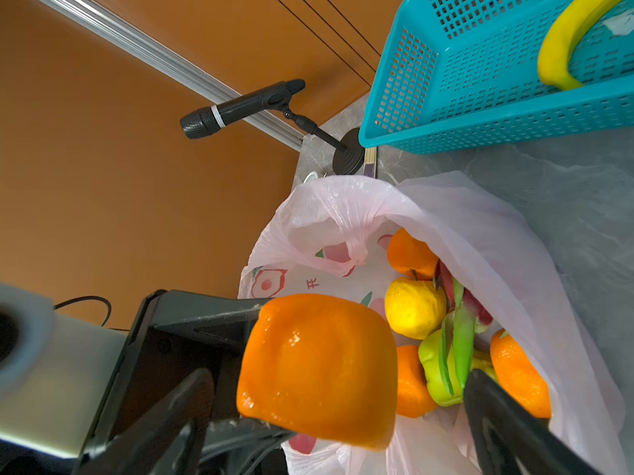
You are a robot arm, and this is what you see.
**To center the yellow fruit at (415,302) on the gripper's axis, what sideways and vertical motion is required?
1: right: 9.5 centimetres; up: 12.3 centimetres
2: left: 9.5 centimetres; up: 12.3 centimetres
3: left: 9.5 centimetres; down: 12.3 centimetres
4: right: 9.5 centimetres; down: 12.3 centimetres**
4

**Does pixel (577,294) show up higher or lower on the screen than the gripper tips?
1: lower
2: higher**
2

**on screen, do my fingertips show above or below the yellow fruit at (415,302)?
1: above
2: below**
2

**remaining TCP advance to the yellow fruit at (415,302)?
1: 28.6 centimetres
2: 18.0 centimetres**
2

